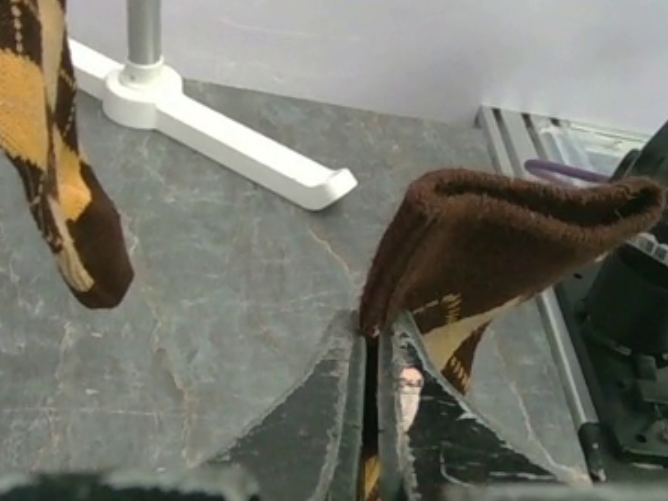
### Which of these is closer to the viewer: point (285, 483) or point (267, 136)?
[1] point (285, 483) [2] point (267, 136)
1

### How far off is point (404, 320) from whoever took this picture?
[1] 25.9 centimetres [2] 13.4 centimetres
2

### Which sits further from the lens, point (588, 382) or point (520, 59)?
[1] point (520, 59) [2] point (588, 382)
1

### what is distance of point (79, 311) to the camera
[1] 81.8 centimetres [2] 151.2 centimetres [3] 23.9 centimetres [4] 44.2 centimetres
4

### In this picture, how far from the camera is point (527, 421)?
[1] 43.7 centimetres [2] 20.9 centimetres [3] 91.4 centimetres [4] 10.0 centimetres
1

